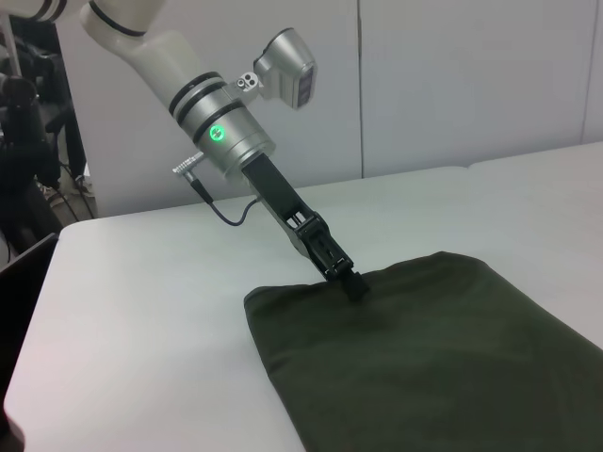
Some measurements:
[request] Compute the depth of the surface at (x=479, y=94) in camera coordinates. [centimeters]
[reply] The range from the camera to the surface at (x=479, y=94) is 88.1 cm.
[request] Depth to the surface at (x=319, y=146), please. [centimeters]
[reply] The distance between the lens and the surface at (x=319, y=146) is 85.9 cm.
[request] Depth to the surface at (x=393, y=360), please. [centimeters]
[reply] The camera sees the surface at (x=393, y=360) at a depth of 44.8 cm.
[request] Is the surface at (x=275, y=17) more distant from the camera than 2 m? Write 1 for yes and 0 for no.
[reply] 0
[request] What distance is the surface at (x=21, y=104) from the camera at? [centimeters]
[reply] Looking through the camera, the surface at (x=21, y=104) is about 145.9 cm away.
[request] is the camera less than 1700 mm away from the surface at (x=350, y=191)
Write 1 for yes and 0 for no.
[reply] 1
